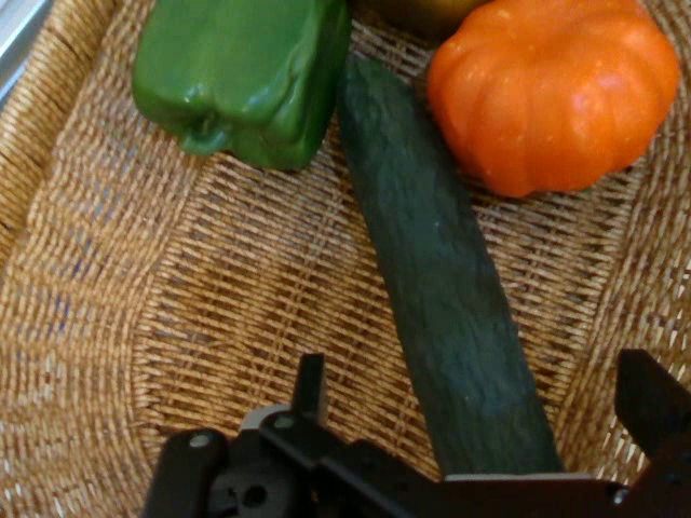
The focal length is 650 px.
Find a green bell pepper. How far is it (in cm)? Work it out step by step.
Location: (243, 76)
Opposite edges: (132, 85), (336, 85)
Apparent span = 336 - 132 = 204 px
Actual span ≈ 7.9 cm
Depth = focal length × actual span / apparent span = 650 × 7.9 / 204 = 25.2 cm
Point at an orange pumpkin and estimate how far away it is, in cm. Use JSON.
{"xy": [556, 91], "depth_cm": 21.6}
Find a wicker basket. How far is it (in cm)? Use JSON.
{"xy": [98, 325], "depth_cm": 26.9}
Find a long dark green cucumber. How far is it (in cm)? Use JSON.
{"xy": [443, 281], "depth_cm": 22.2}
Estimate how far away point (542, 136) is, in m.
0.219
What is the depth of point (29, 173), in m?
0.253
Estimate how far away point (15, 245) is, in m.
0.252
